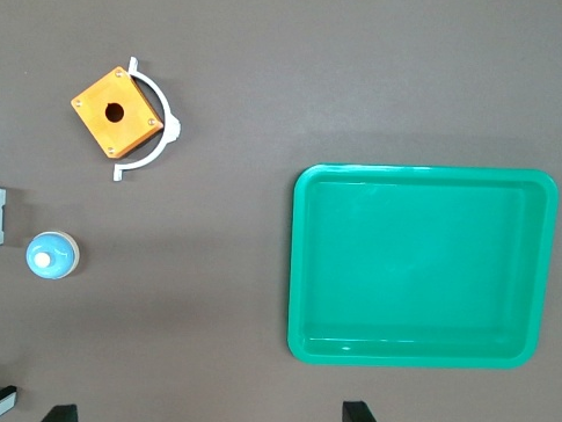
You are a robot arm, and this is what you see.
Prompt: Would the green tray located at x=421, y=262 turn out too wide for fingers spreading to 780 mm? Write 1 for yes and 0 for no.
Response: 0

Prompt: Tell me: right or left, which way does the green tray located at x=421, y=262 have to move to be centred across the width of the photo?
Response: Left.

